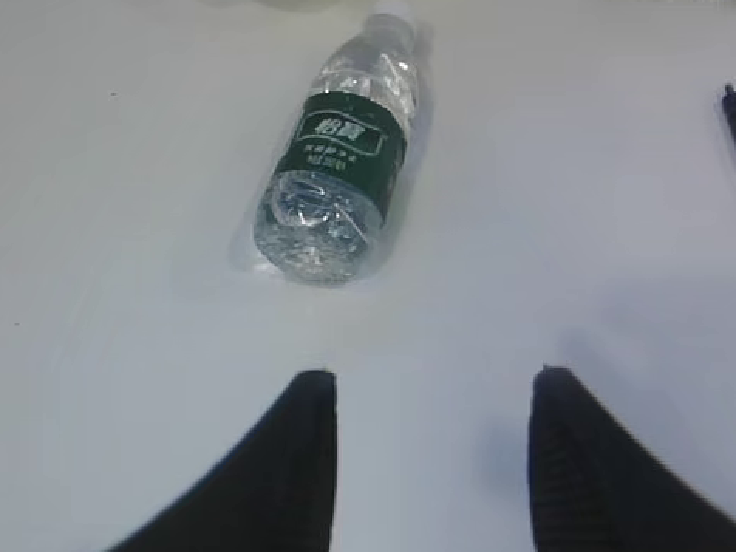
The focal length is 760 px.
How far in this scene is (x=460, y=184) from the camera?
1.378ft

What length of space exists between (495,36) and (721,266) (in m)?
0.20

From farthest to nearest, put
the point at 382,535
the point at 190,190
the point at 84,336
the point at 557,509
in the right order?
1. the point at 190,190
2. the point at 84,336
3. the point at 382,535
4. the point at 557,509

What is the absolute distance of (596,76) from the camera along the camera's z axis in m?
0.45

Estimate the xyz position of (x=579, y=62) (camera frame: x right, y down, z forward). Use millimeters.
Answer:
(130, -131, 454)

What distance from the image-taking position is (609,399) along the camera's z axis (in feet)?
1.14

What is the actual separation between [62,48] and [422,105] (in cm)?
25.5

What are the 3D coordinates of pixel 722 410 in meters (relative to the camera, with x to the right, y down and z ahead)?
(0.159, 0.060, 0.338)

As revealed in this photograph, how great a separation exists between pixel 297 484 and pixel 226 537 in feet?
0.05

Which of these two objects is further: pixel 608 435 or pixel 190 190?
pixel 190 190

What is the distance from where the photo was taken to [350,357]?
0.38 metres

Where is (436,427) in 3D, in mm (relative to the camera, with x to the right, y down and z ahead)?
(32, 69, 354)

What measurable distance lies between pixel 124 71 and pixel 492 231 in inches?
10.70

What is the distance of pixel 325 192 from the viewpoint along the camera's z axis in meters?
0.36

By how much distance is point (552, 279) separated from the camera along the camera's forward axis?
382mm

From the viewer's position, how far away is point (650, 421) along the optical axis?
0.34 meters

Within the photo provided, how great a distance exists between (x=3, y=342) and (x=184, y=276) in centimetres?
9.6

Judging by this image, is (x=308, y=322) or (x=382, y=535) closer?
(x=382, y=535)

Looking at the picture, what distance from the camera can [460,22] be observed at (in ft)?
1.60

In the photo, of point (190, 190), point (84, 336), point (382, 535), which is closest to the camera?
point (382, 535)

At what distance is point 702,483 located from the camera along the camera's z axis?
32.5 centimetres

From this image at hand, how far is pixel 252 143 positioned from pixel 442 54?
0.13m

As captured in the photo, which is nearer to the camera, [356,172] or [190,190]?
[356,172]
